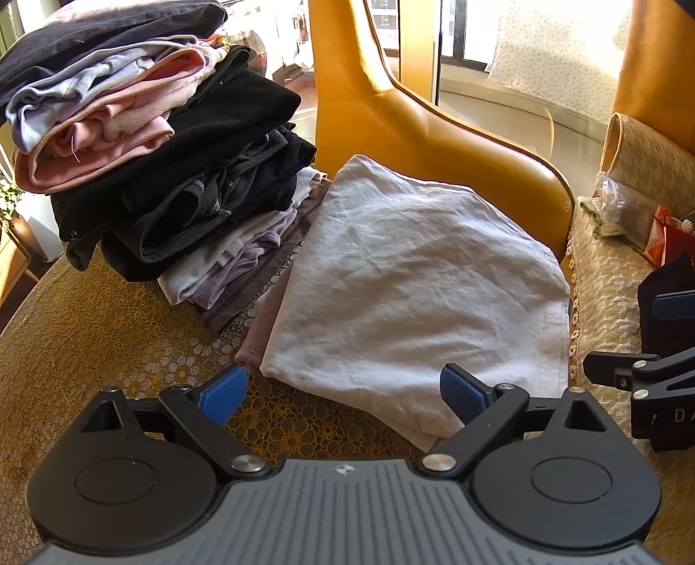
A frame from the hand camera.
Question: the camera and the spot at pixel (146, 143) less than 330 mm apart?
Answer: Yes

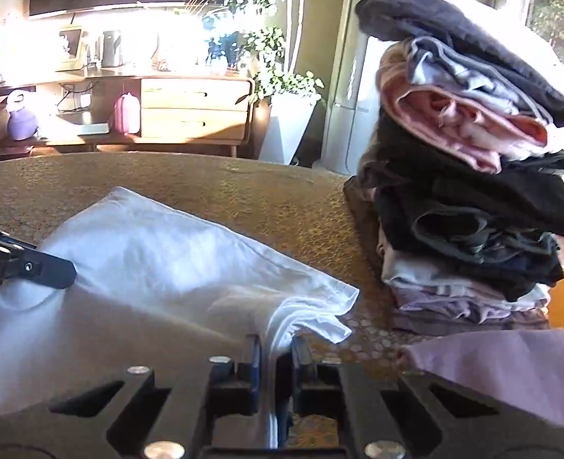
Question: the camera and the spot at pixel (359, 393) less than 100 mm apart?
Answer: Yes

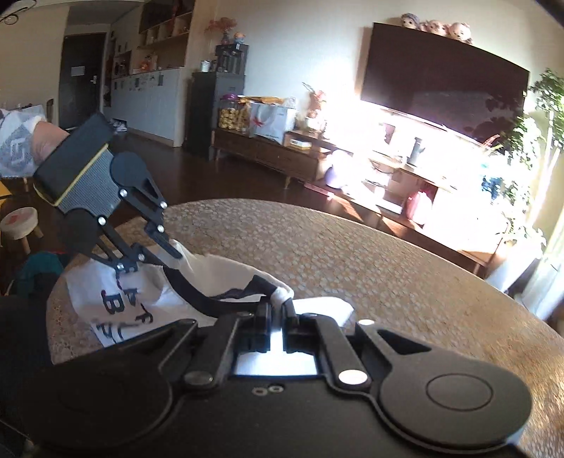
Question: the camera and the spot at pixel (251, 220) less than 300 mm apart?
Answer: No

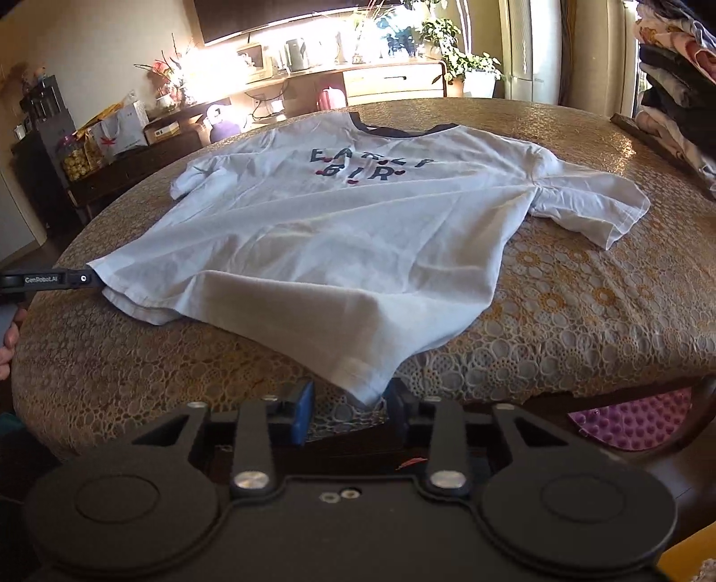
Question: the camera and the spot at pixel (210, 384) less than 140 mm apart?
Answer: No

